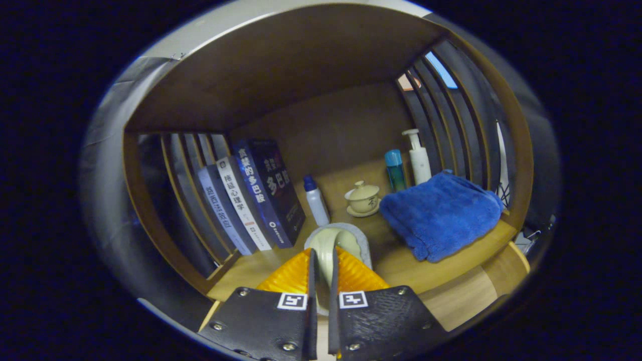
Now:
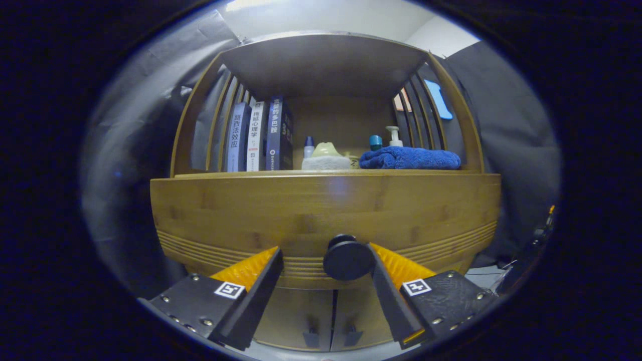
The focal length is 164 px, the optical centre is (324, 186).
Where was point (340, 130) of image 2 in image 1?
[341, 142]
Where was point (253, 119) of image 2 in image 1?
[228, 186]
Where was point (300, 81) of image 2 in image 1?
[260, 97]
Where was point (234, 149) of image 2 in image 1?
[231, 229]
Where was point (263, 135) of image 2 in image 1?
[252, 206]
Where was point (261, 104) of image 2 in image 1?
[226, 162]
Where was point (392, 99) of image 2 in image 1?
[396, 79]
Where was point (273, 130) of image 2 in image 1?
[259, 199]
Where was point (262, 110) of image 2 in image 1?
[232, 171]
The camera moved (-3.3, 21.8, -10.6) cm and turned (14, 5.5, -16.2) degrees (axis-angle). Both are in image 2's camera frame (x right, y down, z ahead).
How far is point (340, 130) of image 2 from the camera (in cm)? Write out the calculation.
In image 1: (341, 142)
Lens distortion: too large to triangulate
Depth ~ 54.8 cm
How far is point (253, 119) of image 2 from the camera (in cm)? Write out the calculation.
In image 1: (228, 186)
Lens distortion: too large to triangulate
Depth ~ 37.9 cm
